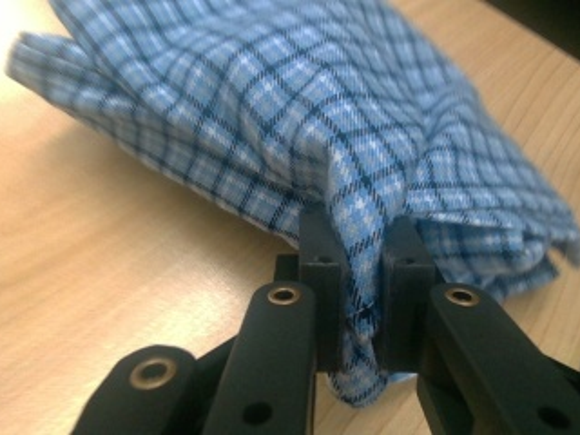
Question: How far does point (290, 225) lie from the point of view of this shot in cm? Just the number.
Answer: 10.8

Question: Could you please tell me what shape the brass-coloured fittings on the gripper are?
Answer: They are round, like small rings.

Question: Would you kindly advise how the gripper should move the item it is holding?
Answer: Keep a firm pinch on the fabric and lift it slowly so that it doesn't slip out of the jaws.

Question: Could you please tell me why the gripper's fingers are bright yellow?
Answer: The gripper's fingers are actually black or very dark, not bright yellow.

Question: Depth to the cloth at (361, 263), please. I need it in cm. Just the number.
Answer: 7.9

